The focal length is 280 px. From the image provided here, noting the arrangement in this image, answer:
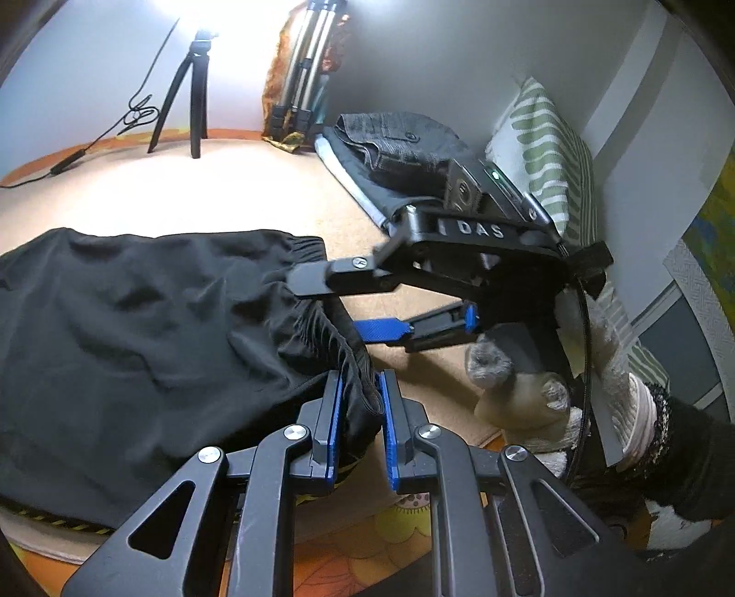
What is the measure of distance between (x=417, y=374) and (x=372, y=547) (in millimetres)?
134

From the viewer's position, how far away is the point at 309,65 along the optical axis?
0.995 ft

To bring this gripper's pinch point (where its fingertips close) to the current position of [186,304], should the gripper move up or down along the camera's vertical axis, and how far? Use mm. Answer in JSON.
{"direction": "up", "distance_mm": 35}

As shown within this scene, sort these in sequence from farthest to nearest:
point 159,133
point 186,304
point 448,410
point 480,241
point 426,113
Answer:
1. point 426,113
2. point 159,133
3. point 448,410
4. point 186,304
5. point 480,241

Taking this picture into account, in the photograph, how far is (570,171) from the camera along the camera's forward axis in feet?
1.596

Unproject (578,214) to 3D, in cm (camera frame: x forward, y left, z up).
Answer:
(53.0, -54.3, 22.5)

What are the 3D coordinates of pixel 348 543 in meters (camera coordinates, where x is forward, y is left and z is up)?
(0.121, 0.008, -0.138)

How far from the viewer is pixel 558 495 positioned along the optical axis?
44mm

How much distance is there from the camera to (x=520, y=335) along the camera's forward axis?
0.395 ft

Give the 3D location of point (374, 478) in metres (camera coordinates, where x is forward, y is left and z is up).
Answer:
(0.152, -0.008, -0.108)

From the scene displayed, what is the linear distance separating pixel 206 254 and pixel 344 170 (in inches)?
9.89

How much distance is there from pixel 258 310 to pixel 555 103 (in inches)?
31.32

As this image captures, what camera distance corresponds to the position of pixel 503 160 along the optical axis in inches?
22.24

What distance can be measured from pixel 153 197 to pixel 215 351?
226 mm

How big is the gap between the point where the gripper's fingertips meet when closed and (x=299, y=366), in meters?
0.033

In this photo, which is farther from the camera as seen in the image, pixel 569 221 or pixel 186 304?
pixel 569 221

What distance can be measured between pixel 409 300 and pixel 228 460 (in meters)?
0.224

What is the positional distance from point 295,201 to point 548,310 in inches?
11.31

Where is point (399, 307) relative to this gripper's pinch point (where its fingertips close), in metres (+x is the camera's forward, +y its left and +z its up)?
(0.127, -0.035, 0.032)

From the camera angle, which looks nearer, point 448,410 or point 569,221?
point 448,410

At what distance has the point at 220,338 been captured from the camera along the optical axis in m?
0.146

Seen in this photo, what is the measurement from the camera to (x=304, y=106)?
0.357 metres

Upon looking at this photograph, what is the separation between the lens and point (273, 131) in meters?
0.373

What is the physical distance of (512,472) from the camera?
55 mm

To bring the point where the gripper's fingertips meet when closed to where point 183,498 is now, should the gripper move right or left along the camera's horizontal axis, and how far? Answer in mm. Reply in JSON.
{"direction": "left", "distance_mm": 46}

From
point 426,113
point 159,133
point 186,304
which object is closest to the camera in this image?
point 186,304
